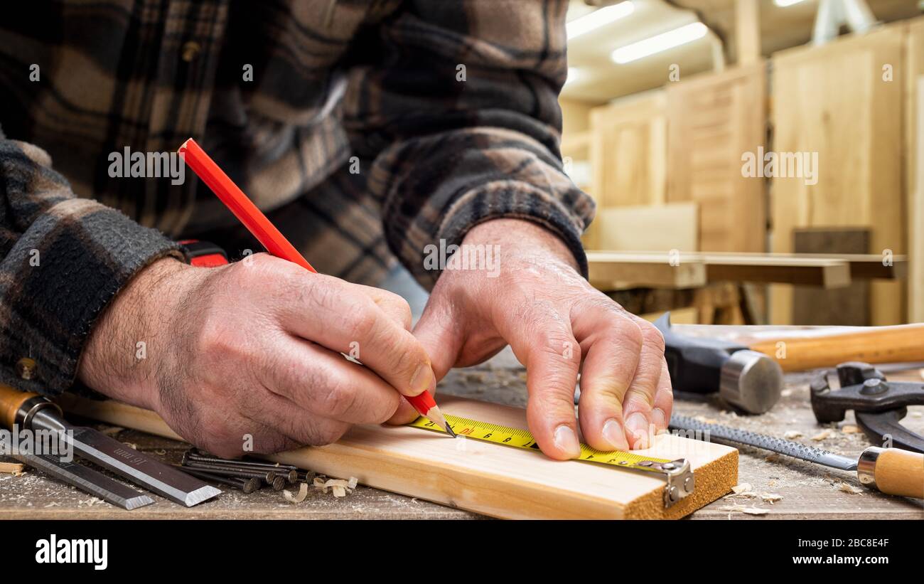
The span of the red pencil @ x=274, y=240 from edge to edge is 8 millimetres.
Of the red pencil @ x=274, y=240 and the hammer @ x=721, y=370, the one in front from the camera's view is the red pencil.
